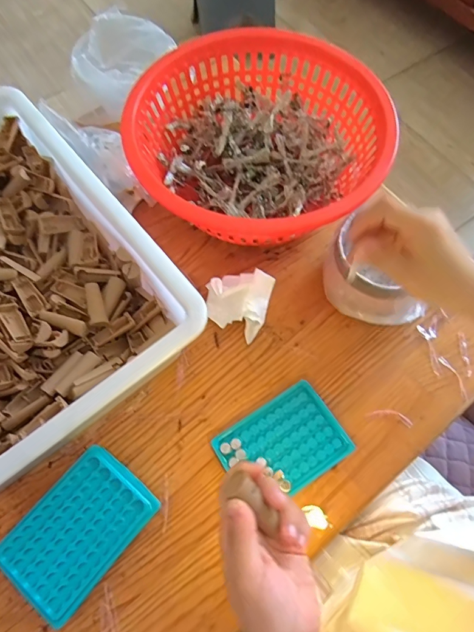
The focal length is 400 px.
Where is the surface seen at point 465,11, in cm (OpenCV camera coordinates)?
(76.3, -101.9, 135.1)

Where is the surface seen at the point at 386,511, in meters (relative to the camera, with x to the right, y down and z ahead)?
(0.164, 0.214, 0.443)

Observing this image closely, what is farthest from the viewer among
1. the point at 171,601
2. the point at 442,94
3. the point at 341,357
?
the point at 442,94

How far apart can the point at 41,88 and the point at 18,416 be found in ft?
4.93

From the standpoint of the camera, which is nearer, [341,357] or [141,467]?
[141,467]

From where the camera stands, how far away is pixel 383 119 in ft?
1.65

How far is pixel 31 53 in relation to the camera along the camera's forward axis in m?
1.52

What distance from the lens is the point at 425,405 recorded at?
471mm

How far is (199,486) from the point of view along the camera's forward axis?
43.6cm

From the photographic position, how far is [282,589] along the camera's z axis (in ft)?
0.85

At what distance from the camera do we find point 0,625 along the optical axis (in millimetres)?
388

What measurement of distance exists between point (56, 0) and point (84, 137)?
172.5 centimetres

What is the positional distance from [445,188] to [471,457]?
994mm

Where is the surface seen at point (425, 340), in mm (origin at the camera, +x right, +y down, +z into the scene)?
(235, 31, 503)

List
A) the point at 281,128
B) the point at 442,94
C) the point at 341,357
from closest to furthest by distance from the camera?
the point at 341,357, the point at 281,128, the point at 442,94

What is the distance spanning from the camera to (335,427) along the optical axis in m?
0.46

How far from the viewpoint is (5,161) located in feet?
1.66

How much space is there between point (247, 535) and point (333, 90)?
1.852ft

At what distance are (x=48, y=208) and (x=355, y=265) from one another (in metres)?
0.38

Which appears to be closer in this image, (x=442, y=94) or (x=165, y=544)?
(x=165, y=544)

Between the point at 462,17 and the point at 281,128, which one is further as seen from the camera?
the point at 462,17

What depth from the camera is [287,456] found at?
1.464 ft

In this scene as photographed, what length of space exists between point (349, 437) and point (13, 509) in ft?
1.22
